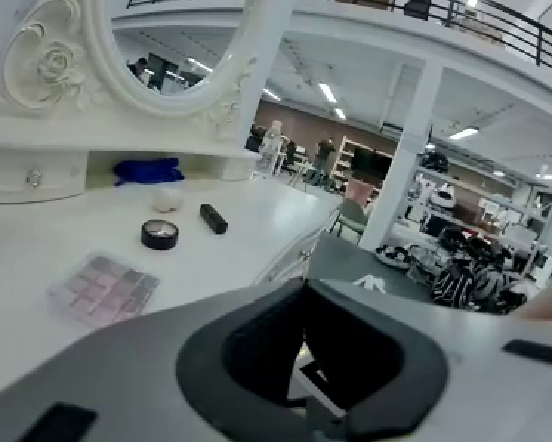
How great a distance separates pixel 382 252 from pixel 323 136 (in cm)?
364.4

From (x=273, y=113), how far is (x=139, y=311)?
588.9cm

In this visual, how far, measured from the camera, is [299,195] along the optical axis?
78.8 centimetres

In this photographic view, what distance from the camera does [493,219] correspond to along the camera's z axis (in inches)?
85.92

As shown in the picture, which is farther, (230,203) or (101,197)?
(230,203)

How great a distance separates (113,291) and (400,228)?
3.164 meters

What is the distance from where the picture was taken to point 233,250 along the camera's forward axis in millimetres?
343

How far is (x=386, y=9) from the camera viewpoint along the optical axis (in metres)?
1.928

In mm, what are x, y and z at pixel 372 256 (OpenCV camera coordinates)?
(1109, 448, 2510)

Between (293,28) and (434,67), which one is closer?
(434,67)

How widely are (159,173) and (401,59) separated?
319.9 centimetres

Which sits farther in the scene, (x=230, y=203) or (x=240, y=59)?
(x=240, y=59)

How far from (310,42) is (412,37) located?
156.4cm

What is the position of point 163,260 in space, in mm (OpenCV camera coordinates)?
(-136, 52, 268)

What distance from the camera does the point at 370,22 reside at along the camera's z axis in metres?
1.907

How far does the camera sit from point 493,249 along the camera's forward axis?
7.103ft

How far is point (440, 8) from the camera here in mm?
1622

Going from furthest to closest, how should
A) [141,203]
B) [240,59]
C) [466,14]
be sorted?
[466,14]
[240,59]
[141,203]

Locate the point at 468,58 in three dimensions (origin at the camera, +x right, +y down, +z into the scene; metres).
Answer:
(2.268, -1.811, 1.590)

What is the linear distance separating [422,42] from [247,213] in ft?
9.902

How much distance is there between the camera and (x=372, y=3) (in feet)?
6.407

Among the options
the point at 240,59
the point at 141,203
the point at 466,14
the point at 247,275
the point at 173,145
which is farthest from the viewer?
the point at 466,14

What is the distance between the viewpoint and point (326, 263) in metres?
2.175
